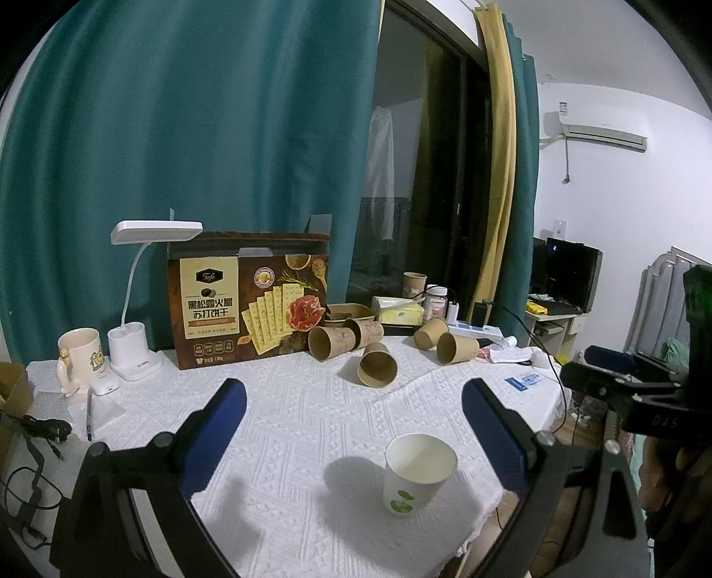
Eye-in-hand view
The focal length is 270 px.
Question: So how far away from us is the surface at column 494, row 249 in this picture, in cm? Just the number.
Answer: 109.8

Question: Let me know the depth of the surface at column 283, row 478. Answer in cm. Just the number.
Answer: 27.3

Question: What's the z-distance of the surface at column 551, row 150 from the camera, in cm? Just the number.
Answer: 161.8

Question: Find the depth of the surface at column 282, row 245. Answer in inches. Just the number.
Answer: 20.4

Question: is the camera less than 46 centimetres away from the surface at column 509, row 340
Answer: No.

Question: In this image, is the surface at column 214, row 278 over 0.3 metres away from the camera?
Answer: Yes.

